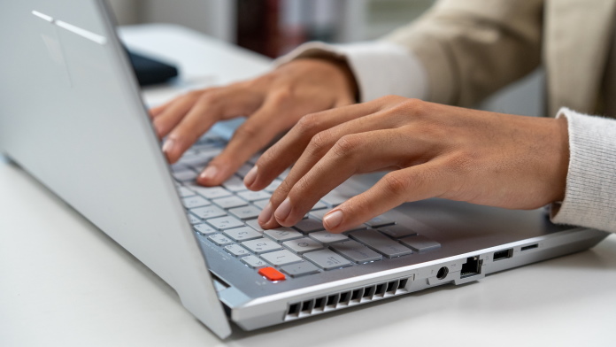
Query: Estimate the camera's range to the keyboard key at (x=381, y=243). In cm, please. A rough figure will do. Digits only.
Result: 48
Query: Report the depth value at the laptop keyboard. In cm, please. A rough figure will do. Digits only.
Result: 47
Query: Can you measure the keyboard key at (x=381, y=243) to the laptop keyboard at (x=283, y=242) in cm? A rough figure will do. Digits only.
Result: 5
